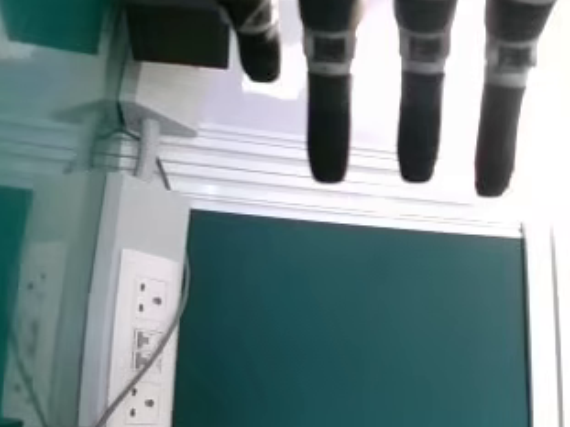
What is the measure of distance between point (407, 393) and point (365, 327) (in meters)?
0.087

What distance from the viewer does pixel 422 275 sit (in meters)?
0.816

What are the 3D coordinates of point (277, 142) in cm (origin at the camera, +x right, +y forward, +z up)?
(-0.9, 82.5, 8.2)

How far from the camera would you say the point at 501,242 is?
0.843 meters

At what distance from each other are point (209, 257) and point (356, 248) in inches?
6.45

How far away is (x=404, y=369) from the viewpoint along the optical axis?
0.786m

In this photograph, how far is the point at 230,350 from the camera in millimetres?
760

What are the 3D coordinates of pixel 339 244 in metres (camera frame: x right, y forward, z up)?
(0.061, 0.808, -0.035)

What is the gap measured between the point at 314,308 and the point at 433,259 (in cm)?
15.2

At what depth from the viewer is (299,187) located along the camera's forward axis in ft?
2.672

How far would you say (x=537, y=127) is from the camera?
0.880m

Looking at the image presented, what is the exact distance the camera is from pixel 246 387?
0.754 m

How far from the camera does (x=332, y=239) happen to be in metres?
0.808

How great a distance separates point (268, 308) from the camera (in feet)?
2.552

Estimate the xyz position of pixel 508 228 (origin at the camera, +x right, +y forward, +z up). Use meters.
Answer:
(0.270, 0.849, -0.021)
